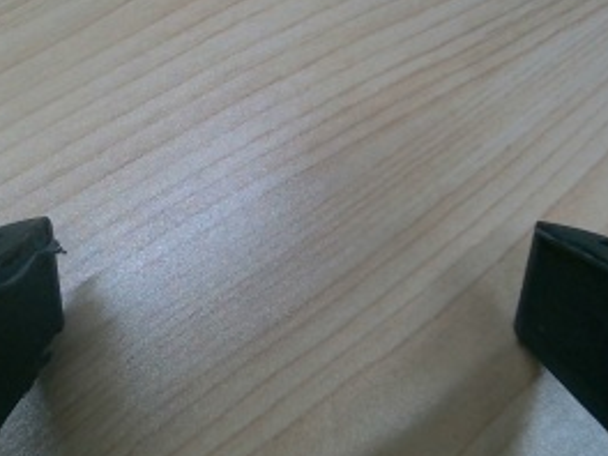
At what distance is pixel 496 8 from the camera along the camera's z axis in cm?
14.5

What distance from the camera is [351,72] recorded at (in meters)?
0.13

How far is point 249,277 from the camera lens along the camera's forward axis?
10.4 cm

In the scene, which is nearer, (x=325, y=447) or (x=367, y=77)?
(x=325, y=447)

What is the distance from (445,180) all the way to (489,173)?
0.01 m

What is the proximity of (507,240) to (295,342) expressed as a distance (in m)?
0.05

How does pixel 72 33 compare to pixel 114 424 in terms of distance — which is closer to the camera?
pixel 114 424

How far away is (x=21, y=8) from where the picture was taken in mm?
126

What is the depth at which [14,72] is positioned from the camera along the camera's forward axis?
118 mm

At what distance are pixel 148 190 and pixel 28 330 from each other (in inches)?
1.77

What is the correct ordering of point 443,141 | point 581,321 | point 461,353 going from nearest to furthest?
point 581,321, point 461,353, point 443,141

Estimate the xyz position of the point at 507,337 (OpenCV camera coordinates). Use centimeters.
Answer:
(4.0, 2.2, 10.5)

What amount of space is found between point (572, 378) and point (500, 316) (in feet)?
0.08

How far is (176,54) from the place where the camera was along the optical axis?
126 millimetres

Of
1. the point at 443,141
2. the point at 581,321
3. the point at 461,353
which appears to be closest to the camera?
the point at 581,321

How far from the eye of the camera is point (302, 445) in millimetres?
92

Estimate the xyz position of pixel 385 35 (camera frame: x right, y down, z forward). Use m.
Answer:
(0.021, -0.052, 0.136)

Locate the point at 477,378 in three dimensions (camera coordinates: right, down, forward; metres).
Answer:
(0.033, 0.029, 0.101)

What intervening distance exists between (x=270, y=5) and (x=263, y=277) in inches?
3.09

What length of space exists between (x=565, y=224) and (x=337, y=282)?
53 millimetres

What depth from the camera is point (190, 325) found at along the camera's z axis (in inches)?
3.88

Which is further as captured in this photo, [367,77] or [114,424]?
[367,77]

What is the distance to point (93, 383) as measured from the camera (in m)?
0.09
